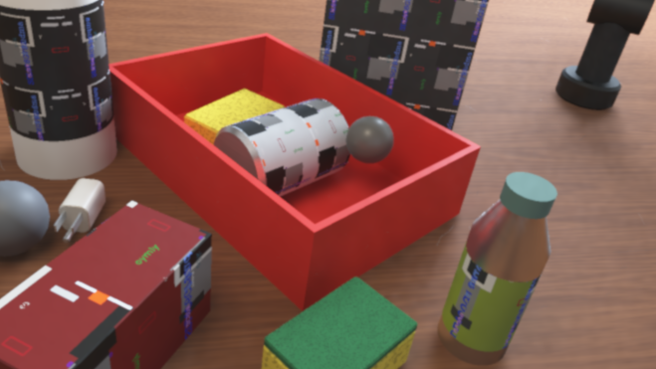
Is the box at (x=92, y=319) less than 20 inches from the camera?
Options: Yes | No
Yes
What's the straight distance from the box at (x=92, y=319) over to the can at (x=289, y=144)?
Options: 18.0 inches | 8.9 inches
8.9 inches
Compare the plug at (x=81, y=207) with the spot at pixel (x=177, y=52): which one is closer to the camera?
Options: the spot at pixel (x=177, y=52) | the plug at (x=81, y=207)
the plug at (x=81, y=207)
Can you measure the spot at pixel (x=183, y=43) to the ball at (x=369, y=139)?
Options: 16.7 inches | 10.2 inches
16.7 inches
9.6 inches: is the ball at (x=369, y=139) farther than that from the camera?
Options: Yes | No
Yes
